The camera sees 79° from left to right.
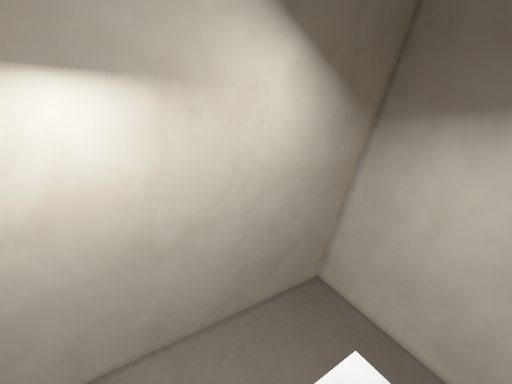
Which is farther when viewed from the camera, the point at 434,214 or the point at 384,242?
the point at 384,242

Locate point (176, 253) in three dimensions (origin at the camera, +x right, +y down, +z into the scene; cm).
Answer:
(-45.7, 35.4, 179.9)

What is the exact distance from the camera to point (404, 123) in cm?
231.7

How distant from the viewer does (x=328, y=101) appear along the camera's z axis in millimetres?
2029

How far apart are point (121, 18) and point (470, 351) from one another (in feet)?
9.258

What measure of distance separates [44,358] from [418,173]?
2.548 metres

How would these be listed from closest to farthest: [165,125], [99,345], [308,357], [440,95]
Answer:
[165,125] < [99,345] < [440,95] < [308,357]

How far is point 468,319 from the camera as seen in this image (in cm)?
215.6

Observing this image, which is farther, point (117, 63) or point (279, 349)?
point (279, 349)

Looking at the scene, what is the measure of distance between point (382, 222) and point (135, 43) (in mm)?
2178

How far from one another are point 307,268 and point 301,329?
599mm

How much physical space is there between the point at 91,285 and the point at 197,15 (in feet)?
4.380

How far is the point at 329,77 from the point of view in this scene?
1931 millimetres

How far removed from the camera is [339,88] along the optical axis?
6.690 feet

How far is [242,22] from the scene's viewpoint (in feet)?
4.610

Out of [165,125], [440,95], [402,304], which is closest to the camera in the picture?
[165,125]

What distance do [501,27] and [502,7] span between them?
10.9cm

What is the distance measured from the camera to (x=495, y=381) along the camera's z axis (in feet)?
6.820

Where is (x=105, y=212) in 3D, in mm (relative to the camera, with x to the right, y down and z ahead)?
(-678, 92, 1409)

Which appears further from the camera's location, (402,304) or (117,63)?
(402,304)

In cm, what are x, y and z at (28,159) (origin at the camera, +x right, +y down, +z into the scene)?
(-82.1, -11.7, 112.9)

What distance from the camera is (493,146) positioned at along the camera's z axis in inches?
75.88

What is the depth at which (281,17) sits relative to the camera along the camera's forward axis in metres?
1.520
